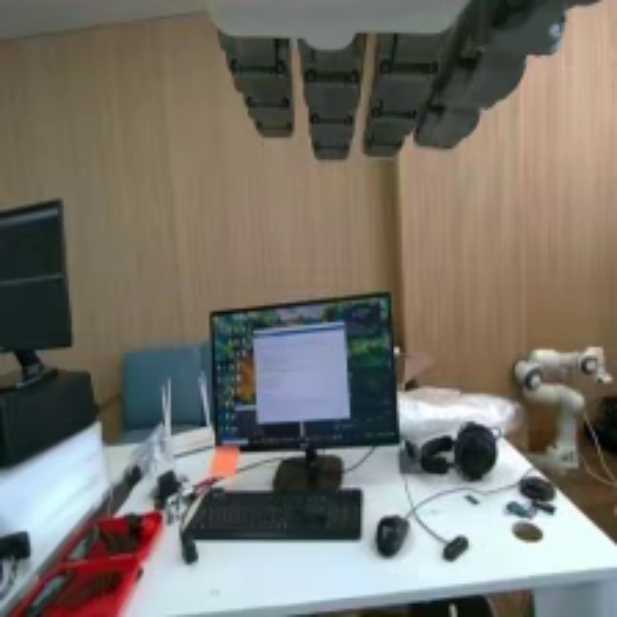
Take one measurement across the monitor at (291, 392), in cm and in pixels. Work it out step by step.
Real size ≈ 52.1 cm
Edges: (217, 397), (395, 386)
Size in pixels = √((395 − 217)² + (397 − 386)²) = 178 px
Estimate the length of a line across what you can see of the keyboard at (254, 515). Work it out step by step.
Real size ≈ 42.1 cm
Edges: (196, 515), (359, 515)
Size in pixels = 359 − 196 = 163 px
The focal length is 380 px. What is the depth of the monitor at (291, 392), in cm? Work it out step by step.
Depth = focal length × real size / size in pixels = 380 × 52.1 / 178 = 111.2 cm
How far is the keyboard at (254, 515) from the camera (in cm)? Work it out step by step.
Depth = focal length × real size / size in pixels = 380 × 42.1 / 163 = 98.1 cm
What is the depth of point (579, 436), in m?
2.709
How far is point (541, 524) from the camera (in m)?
0.832
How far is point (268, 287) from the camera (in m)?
2.750
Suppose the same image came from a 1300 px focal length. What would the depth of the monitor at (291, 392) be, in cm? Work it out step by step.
Depth = focal length × real size / size in pixels = 1300 × 52.1 / 178 = 380.5 cm
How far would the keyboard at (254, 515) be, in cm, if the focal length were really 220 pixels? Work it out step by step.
Depth = focal length × real size / size in pixels = 220 × 42.1 / 163 = 56.8 cm
